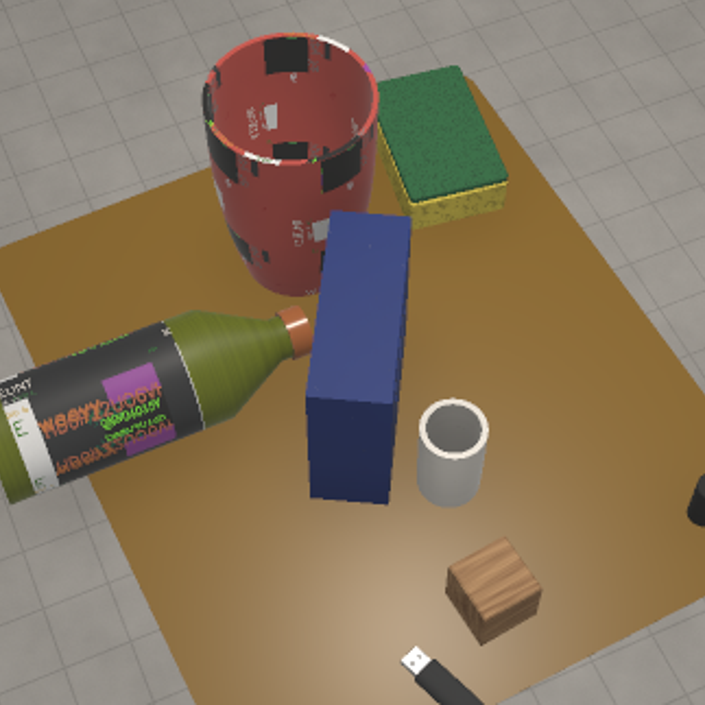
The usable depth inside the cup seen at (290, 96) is 140 millimeters.
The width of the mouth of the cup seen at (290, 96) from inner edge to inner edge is 92 millimeters.
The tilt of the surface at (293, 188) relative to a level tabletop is 89°.
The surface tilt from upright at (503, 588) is 90°.
